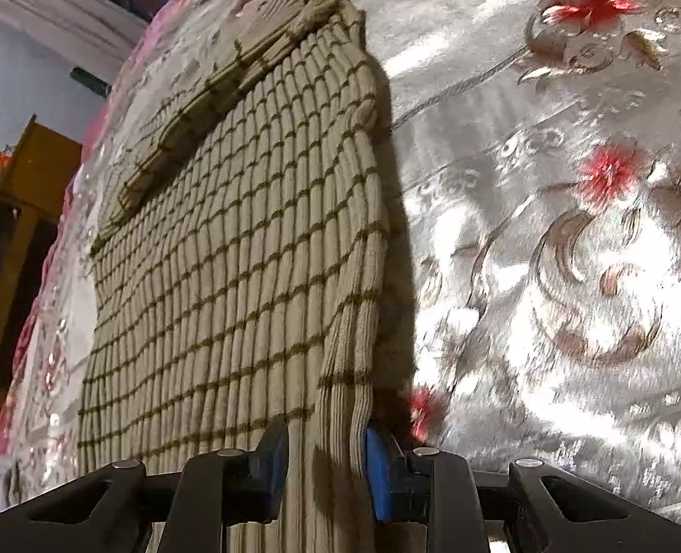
1. How much larger is the depth of pixel (x=98, y=289) than that of pixel (x=273, y=354)?
21.1 cm
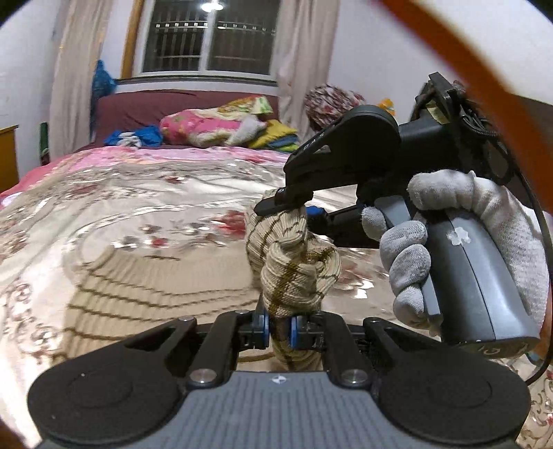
2. How much larger is the depth of pixel (x=150, y=222) than that of pixel (x=185, y=246)?
6.3 cm
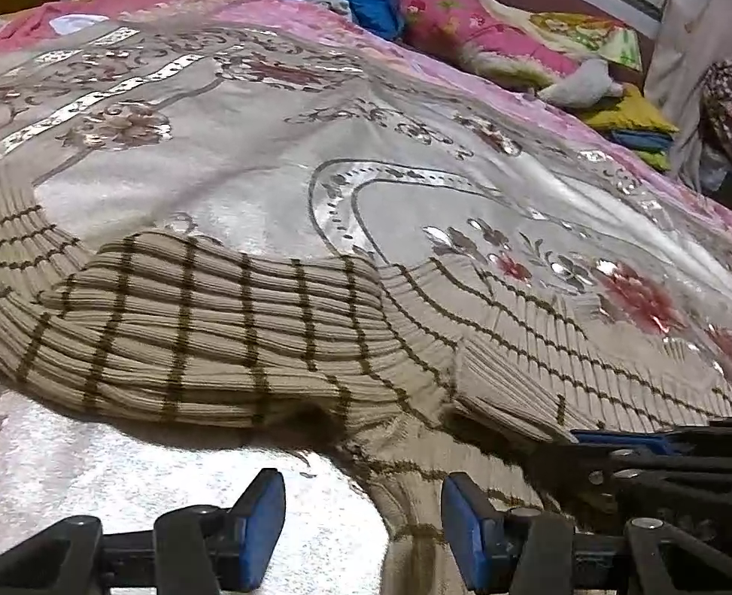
3. How much larger is the depth of pixel (x=483, y=39) than that of pixel (x=379, y=590)?
136.0 cm
